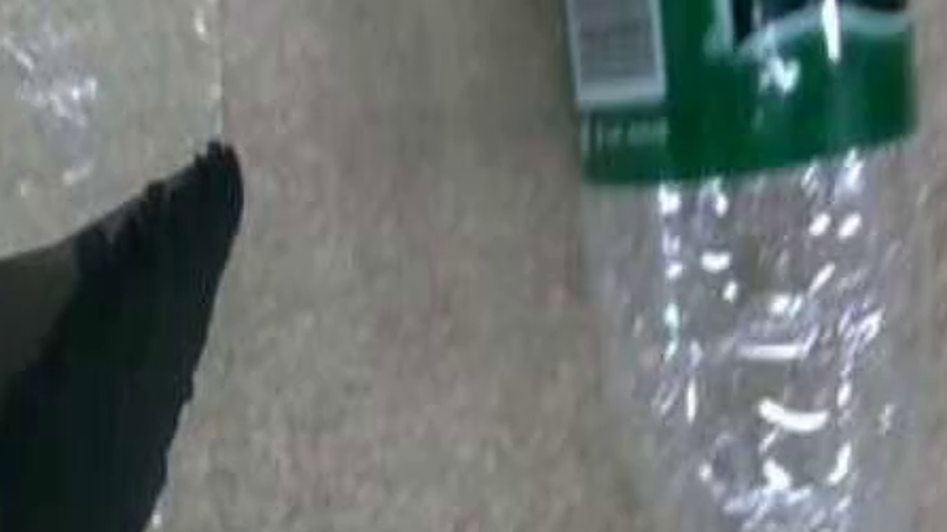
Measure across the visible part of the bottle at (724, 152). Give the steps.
Physical span ≈ 5.2 cm
Edges: (583, 167), (912, 134)
Span in the image = sqrt((912 - 583)^2 + (167 - 134)^2) = 331 px
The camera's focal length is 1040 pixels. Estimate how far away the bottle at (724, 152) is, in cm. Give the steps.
Depth = focal length * physical span / span in the image = 1040 * 5.2 / 331 = 16.3 cm
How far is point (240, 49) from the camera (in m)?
0.179
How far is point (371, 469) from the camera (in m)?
0.181
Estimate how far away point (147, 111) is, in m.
0.174
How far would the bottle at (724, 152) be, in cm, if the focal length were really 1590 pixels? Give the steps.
Depth = focal length * physical span / span in the image = 1590 * 5.2 / 331 = 25.0 cm
